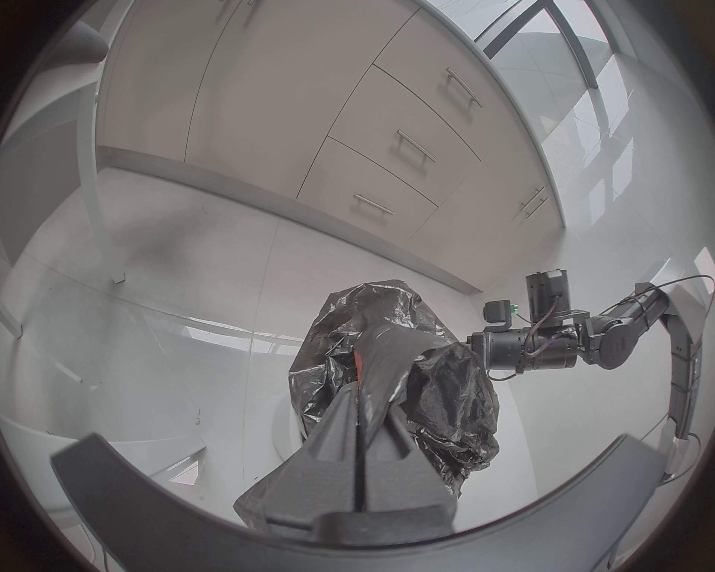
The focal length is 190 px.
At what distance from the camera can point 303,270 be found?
0.573m

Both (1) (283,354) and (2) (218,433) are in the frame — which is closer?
(2) (218,433)

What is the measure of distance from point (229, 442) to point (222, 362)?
148mm

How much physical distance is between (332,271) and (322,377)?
0.539m

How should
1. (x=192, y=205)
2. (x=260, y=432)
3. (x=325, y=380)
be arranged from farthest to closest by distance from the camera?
(x=192, y=205), (x=260, y=432), (x=325, y=380)

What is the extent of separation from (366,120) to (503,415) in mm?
1291

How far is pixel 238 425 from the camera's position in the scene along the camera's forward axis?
256 millimetres

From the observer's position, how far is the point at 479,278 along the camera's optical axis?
3.379ft

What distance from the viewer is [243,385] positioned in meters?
0.305

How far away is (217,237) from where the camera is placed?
460 mm

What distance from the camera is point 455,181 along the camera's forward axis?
0.569 metres

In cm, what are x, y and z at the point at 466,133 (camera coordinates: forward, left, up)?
(43.8, -32.8, 46.7)

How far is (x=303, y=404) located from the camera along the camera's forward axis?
0.111 m

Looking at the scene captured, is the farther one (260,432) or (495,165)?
(495,165)

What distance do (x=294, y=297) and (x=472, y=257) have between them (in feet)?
2.828

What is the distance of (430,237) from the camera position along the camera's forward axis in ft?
2.479

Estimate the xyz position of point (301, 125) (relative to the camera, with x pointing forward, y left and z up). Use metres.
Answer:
(0.402, 0.148, 0.425)

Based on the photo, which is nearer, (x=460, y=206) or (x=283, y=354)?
(x=283, y=354)

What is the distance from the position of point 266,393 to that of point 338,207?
1.864 ft

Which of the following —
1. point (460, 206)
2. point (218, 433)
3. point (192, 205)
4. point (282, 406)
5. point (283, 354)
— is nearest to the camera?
point (218, 433)

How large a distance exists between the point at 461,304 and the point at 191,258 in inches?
50.79

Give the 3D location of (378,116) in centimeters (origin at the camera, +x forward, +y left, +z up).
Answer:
(40.4, -5.4, 45.3)

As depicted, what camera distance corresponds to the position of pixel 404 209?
2.126 ft
